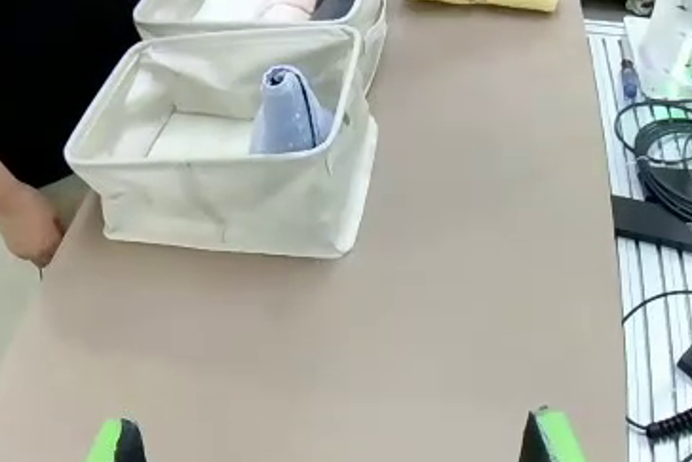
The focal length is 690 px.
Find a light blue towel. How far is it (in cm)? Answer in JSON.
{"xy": [291, 124], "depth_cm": 57.6}
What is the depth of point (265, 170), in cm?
60.5
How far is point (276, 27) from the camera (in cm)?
74.6
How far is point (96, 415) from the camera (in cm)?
60.2
